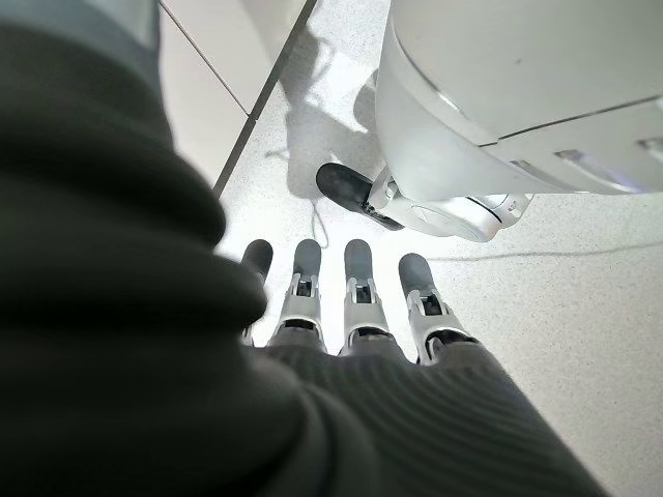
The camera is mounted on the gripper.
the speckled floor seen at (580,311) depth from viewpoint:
23.1 inches.
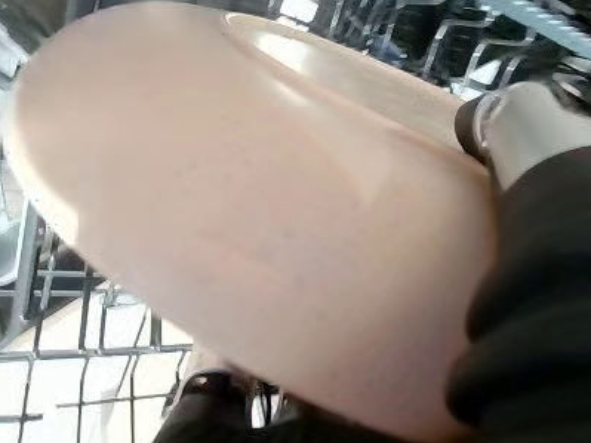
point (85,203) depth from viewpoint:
3.4 inches.
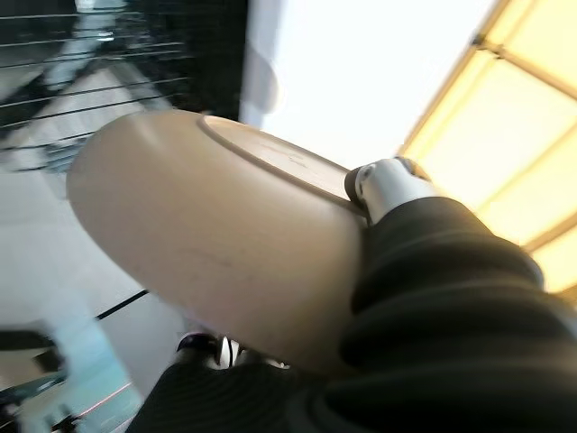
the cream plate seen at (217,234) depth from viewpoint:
3.0 inches.
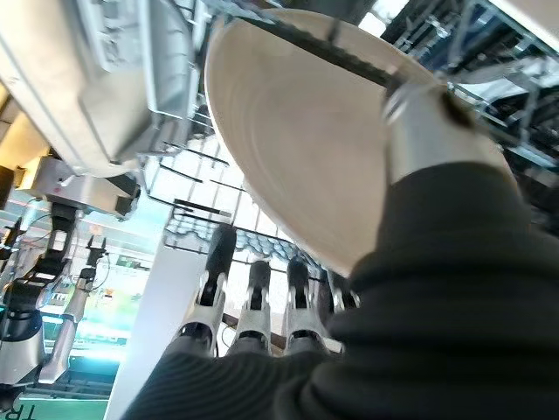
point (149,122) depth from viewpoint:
15.5 inches.
